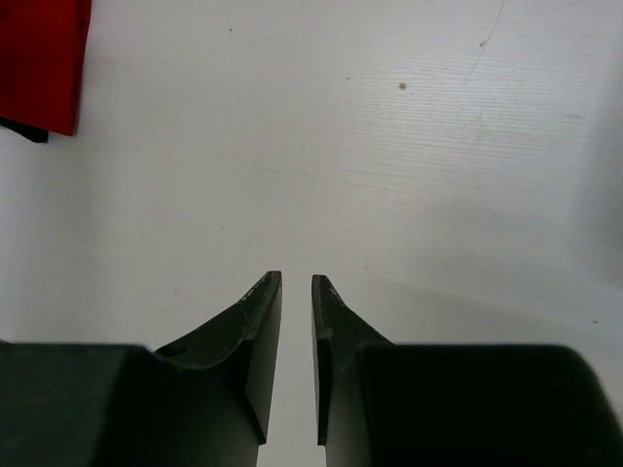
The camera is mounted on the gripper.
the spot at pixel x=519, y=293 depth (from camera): 34 centimetres.
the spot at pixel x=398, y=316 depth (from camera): 39 centimetres.
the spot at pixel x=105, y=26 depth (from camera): 50 centimetres.
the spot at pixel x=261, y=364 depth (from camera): 9 centimetres.
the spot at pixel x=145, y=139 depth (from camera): 50 centimetres.
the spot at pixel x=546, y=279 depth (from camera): 33 centimetres.
